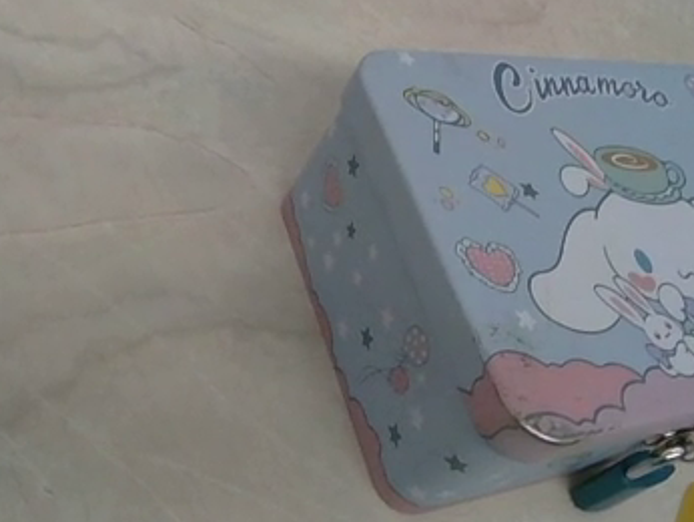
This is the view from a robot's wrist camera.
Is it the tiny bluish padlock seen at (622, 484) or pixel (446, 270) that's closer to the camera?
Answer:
Pixel (446, 270).
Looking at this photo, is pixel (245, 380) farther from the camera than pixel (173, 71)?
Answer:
No.
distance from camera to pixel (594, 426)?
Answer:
20.1 cm.
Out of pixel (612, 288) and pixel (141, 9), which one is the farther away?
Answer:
Pixel (141, 9).
